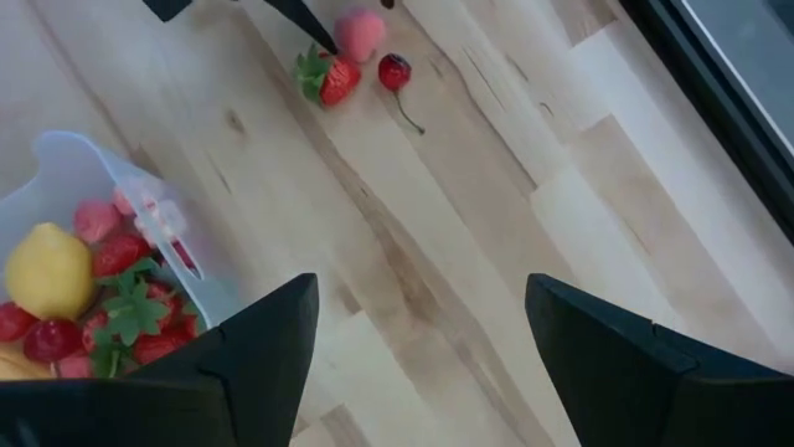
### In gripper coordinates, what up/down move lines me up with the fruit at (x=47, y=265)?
Down 0.047 meters.

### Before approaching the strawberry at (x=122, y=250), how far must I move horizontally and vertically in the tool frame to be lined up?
Left 0.171 meters; down 0.043 meters.

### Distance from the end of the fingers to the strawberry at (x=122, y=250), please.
0.213 meters.

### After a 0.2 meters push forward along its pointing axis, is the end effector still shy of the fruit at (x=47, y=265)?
No.

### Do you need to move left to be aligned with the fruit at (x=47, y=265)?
Yes.

